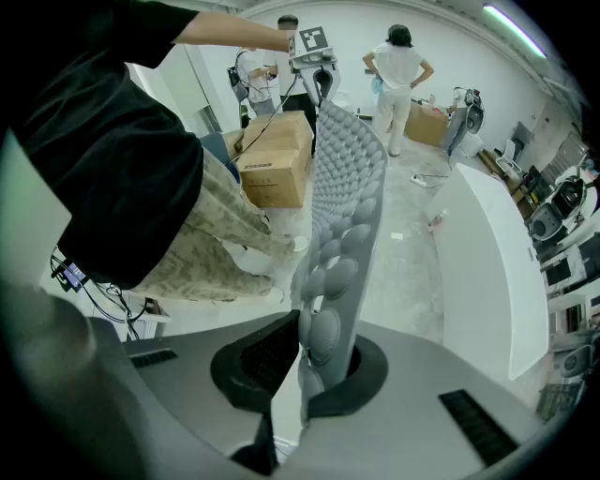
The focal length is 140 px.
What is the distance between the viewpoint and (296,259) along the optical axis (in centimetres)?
113.8

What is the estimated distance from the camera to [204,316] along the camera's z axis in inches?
39.49

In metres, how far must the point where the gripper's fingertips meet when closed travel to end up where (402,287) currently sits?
1.14

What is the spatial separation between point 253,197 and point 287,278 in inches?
32.91

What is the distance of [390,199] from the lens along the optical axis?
1.30m

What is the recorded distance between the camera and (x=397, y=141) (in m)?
1.50

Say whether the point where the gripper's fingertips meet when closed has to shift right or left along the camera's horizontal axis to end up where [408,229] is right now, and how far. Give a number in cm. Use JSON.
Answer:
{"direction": "right", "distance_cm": 97.9}

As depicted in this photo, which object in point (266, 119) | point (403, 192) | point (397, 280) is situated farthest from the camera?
point (403, 192)

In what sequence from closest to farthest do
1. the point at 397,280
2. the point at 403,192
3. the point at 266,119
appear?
the point at 397,280 < the point at 266,119 < the point at 403,192

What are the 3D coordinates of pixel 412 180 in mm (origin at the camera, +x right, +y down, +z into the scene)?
(1342, -723, 1380)

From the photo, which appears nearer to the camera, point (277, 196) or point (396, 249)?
point (396, 249)

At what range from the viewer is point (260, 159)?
1.12m

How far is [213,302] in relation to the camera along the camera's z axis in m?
1.05

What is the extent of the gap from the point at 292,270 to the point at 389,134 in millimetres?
2797

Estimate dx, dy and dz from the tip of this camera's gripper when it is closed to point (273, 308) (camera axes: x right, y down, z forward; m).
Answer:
(-0.207, 0.459, 0.871)

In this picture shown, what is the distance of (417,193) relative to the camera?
1.30 meters

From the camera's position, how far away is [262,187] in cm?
118.7

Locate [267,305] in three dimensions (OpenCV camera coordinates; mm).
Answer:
(-260, 491, 994)

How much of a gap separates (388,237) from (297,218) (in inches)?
32.79

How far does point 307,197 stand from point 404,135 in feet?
8.50

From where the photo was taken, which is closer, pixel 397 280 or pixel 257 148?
pixel 397 280

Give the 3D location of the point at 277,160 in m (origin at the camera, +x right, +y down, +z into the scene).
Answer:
(-0.207, -0.655, 1.067)

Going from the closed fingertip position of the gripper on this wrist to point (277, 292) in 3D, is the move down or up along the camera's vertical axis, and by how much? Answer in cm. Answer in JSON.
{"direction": "down", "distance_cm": 34.4}

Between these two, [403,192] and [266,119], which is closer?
[266,119]

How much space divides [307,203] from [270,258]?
64.0cm

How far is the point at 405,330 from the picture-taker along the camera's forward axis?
2.484ft

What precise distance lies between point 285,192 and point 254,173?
0.31 meters
